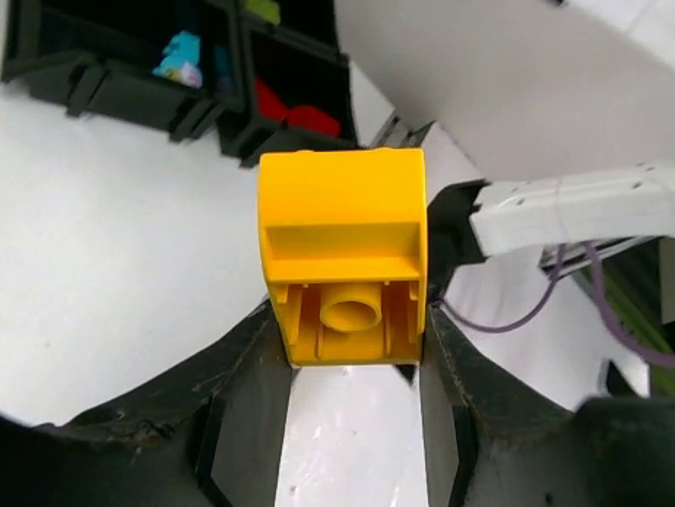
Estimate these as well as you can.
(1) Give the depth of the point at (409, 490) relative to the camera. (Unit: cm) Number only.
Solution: 56.9
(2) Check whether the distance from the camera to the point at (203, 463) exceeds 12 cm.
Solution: no
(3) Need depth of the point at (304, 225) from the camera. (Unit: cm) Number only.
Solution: 11.0
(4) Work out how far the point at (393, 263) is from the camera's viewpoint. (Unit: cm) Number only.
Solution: 11.6
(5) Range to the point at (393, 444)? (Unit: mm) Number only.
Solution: 576
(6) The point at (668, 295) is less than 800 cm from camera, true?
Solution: yes
